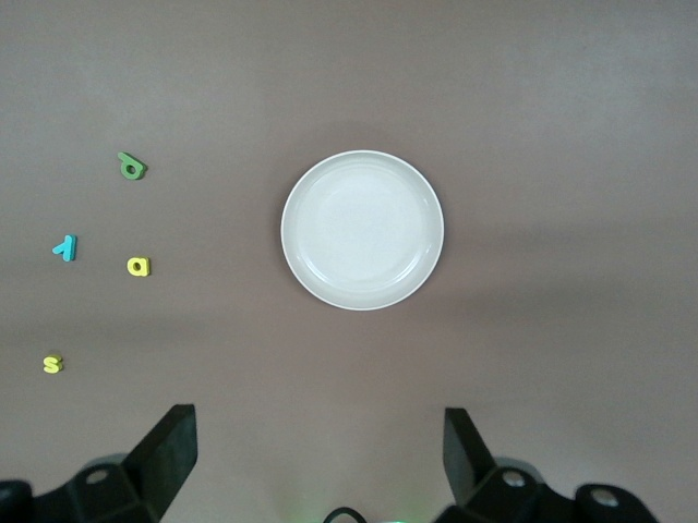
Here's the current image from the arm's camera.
Point to the beige plate, then give the depth in cm. Return JSON. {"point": [362, 230], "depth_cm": 54}
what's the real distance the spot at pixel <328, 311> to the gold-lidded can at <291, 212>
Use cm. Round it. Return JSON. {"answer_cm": null}
